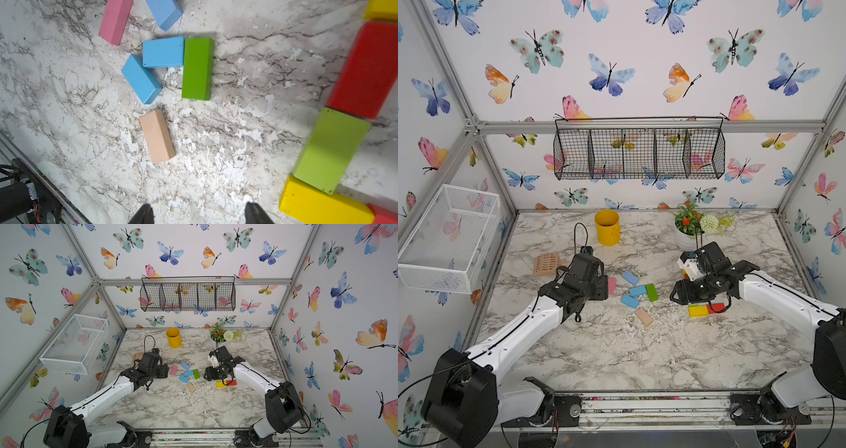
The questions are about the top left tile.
- distance left right from fingers to the red block at (373, 68)?
- right: 127 mm
- Aligning with the lime-green block at (330, 148). Lateral correction? Vertical correction?
- right: 108 mm, then up: 5 mm
- Would moving the gripper 100 mm in its pointing direction leave it still before the red block at (373, 68)?
- no
